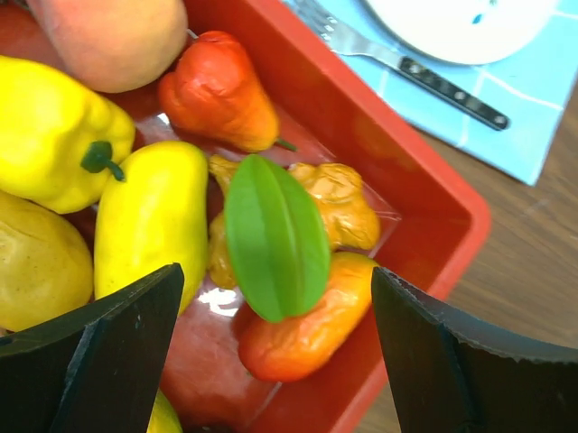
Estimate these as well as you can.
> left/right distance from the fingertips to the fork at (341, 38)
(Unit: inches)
Just about 1.8 in to the right.
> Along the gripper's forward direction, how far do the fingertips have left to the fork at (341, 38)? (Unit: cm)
Still 19.4 cm.
